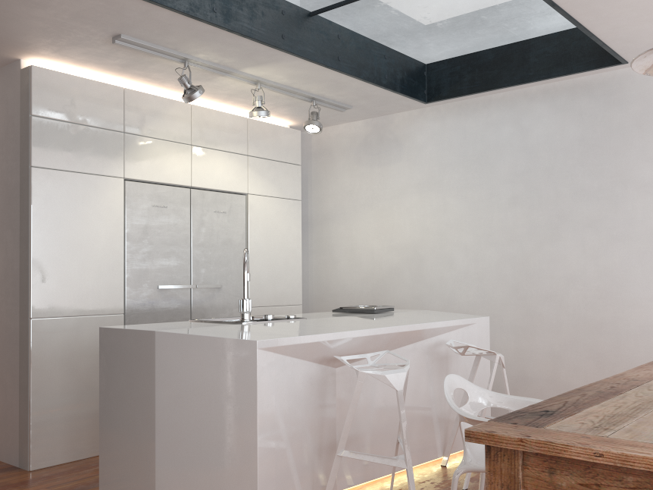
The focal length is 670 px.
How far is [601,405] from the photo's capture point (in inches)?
79.8

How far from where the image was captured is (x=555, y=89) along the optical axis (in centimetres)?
473

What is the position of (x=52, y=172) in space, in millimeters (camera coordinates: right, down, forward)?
(-1692, -446, 4213)

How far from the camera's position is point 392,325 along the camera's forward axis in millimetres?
3642

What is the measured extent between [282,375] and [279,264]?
8.99ft

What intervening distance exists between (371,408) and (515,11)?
8.60 ft

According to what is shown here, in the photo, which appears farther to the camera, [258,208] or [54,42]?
[258,208]

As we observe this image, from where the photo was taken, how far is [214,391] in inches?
115

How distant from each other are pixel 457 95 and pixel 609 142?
3.89ft

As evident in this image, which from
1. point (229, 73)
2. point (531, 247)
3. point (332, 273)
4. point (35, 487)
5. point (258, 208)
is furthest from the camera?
point (332, 273)

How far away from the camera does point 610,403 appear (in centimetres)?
206

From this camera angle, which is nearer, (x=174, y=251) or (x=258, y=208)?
(x=174, y=251)

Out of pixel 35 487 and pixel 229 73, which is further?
pixel 229 73

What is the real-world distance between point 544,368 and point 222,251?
100 inches

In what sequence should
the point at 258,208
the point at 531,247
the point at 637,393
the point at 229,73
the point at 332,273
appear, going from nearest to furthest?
the point at 637,393 < the point at 229,73 < the point at 531,247 < the point at 258,208 < the point at 332,273

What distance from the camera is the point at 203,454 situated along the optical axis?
2.92m

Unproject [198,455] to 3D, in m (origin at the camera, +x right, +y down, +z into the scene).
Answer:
(-0.56, 0.92, 2.93)

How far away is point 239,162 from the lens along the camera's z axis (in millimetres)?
5397

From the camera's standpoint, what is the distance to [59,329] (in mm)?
4198

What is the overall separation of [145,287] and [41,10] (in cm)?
193

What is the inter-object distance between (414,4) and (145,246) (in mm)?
2396

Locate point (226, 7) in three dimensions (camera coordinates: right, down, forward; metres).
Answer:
(-0.54, -1.30, 3.72)

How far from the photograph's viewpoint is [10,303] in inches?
167
